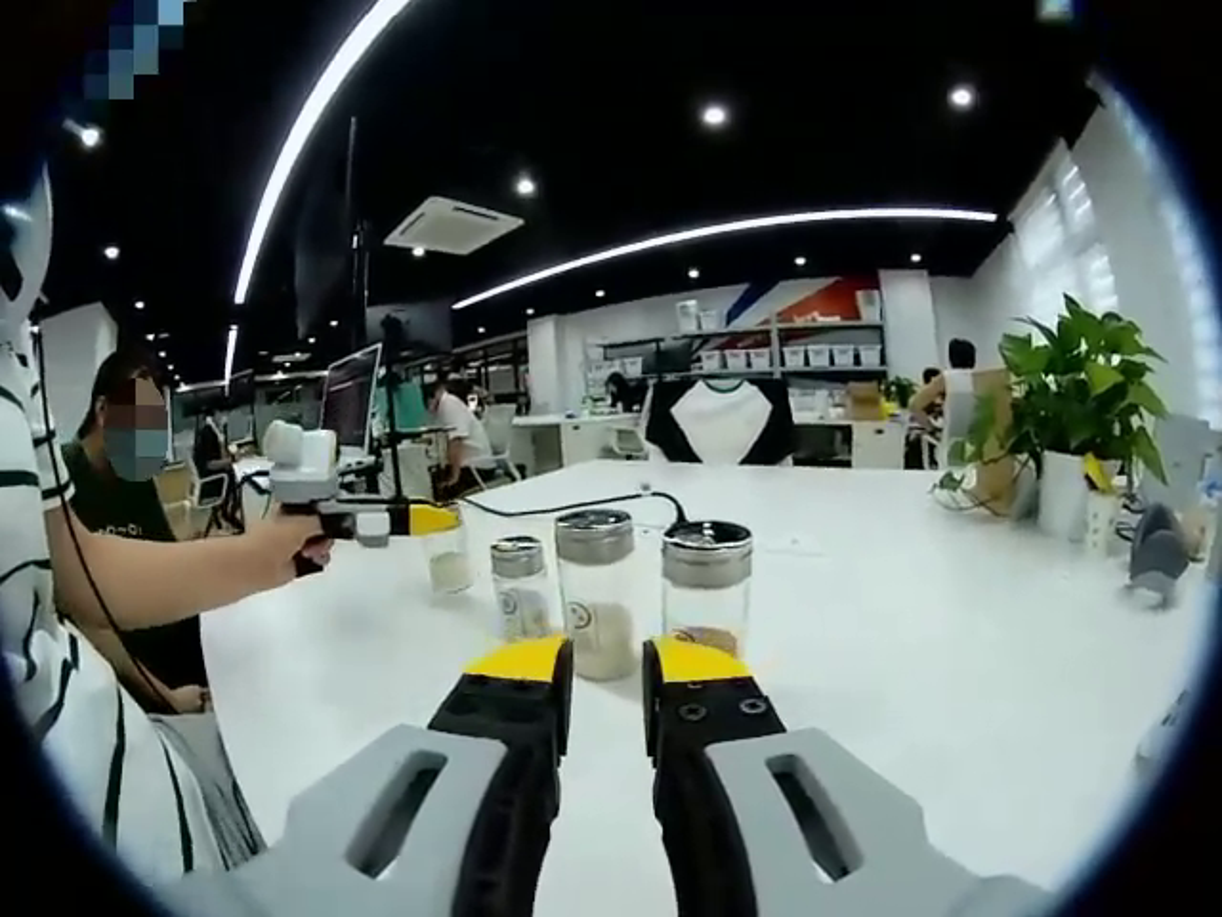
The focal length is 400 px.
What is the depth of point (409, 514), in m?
0.326
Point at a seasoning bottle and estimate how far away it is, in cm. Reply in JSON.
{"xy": [707, 554], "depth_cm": 20.4}
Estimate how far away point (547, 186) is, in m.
2.858
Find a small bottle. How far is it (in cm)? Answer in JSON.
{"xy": [592, 535], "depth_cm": 25.6}
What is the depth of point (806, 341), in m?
4.433
